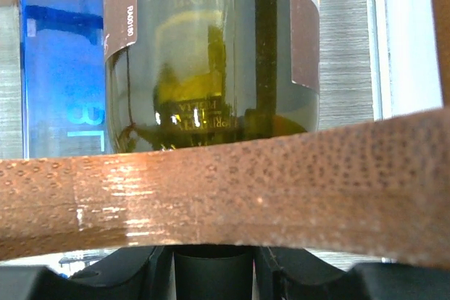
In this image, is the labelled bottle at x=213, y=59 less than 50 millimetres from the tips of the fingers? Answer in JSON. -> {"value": false}
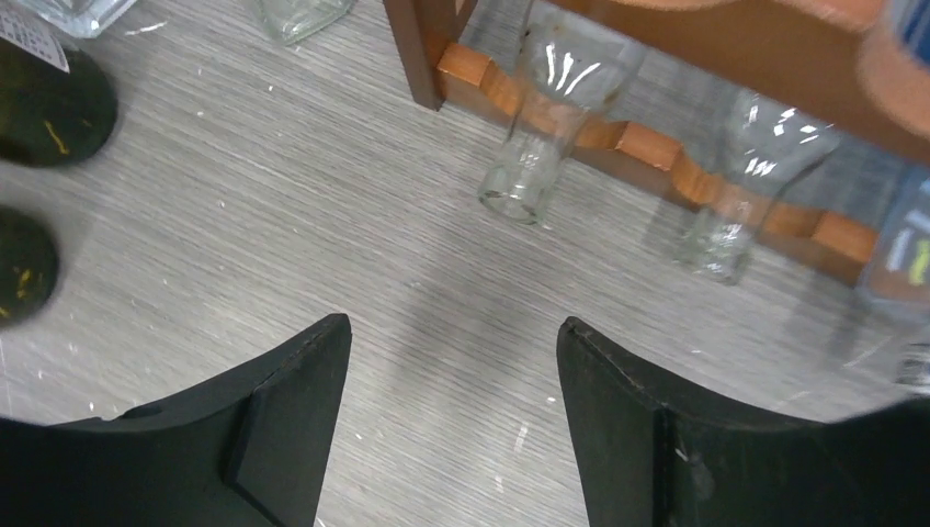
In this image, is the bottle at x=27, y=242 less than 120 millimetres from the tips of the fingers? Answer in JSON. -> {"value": false}
